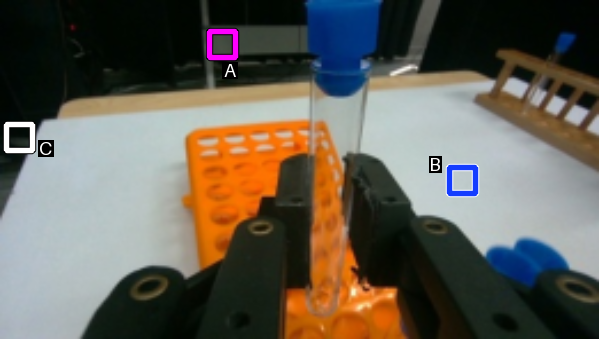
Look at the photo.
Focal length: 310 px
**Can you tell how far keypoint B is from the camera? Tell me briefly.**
33.4cm or so.

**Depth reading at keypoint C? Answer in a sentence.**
The depth is 114.1cm.

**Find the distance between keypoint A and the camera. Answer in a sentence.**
The depth is 165.0cm.

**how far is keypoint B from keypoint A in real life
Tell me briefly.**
Somewhere around 160.0cm.

